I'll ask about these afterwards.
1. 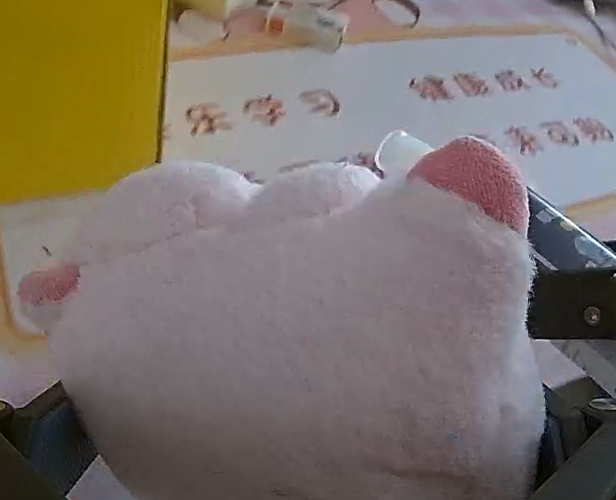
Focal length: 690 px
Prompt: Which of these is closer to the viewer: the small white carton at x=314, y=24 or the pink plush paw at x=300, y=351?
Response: The pink plush paw, by the look of it.

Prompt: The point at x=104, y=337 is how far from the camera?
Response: Depth: 10.6 centimetres.

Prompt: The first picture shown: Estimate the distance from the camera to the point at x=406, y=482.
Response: Roughly 9.5 centimetres from the viewpoint.

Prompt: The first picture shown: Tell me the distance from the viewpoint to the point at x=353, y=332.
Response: 9.6 centimetres from the camera.

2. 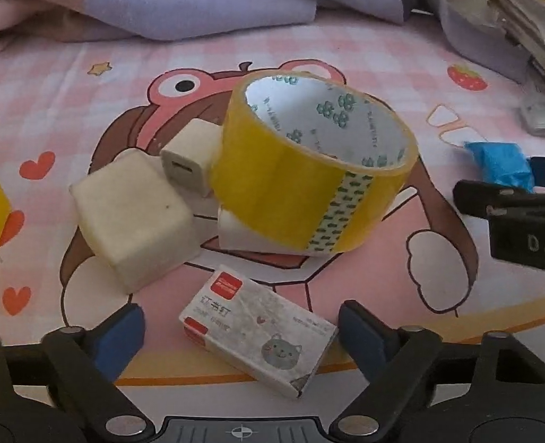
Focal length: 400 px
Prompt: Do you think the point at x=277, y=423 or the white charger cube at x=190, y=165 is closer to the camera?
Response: Should be the point at x=277, y=423.

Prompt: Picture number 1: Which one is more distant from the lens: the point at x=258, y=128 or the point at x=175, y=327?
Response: The more distant is the point at x=258, y=128.

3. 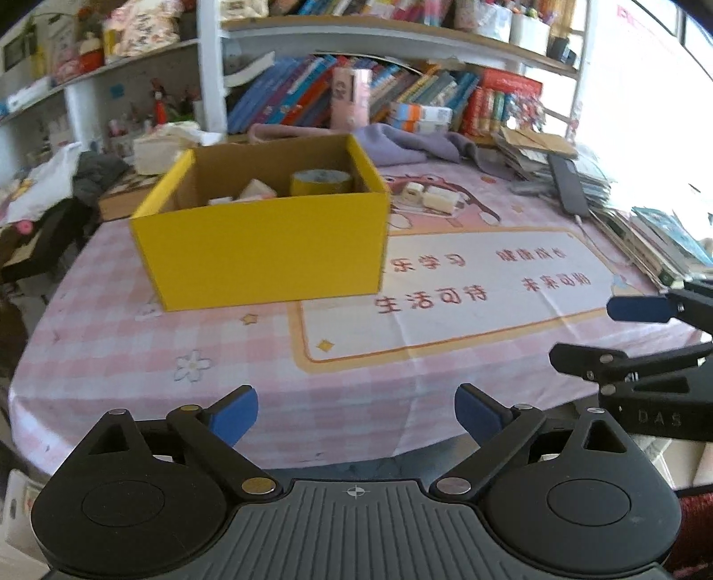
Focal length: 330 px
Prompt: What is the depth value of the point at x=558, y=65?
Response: The point at x=558, y=65 sits about 58.2 centimetres away.

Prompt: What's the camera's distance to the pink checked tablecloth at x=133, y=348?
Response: 28.0 centimetres.

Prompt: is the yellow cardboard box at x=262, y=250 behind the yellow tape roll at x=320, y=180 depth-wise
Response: no

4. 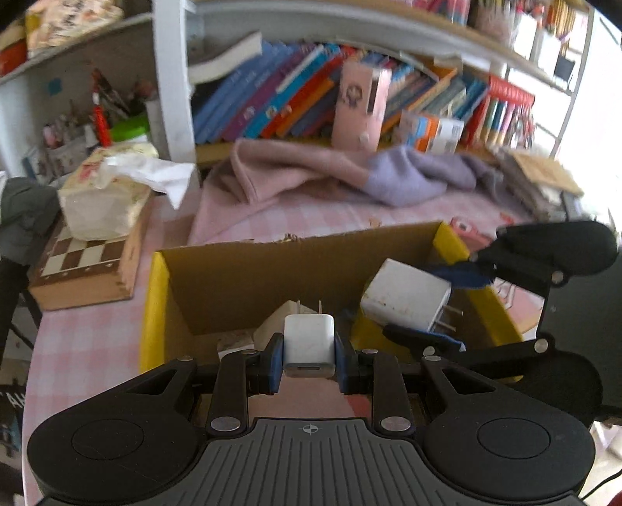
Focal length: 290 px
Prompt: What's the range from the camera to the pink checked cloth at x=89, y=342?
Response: 23.9 centimetres from the camera.

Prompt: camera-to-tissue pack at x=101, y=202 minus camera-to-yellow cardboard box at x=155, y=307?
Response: 7.7 centimetres behind.

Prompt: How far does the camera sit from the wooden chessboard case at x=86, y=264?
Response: Estimated at 25.1 centimetres.

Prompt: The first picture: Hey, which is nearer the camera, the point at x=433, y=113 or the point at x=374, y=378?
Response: I'd say the point at x=374, y=378.

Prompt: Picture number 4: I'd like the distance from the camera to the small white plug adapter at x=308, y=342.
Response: 12.9 centimetres from the camera.

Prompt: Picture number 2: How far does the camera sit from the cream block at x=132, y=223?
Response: That's 15.2 centimetres.

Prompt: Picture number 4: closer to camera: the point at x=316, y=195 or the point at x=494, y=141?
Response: The point at x=316, y=195 is nearer the lens.

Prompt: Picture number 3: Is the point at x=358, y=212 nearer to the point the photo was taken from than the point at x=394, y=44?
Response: yes

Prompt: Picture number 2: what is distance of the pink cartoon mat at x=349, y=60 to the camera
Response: Roughly 28.9 centimetres.

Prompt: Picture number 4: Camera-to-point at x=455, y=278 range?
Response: Its depth is about 16.7 centimetres.

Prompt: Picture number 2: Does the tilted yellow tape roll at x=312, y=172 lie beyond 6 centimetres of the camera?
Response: yes

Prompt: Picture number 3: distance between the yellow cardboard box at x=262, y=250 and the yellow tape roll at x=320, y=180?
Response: Just about 18.5 centimetres.

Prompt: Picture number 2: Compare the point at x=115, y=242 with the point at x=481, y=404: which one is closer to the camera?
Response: Closer: the point at x=481, y=404

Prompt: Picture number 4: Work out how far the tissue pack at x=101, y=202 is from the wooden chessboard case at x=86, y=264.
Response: I'd say 7.4 centimetres.

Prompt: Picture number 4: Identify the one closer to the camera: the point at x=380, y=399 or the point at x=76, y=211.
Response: Should be the point at x=380, y=399.

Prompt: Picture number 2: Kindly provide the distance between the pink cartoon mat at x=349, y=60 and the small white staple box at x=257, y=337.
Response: Just about 23.4 centimetres.

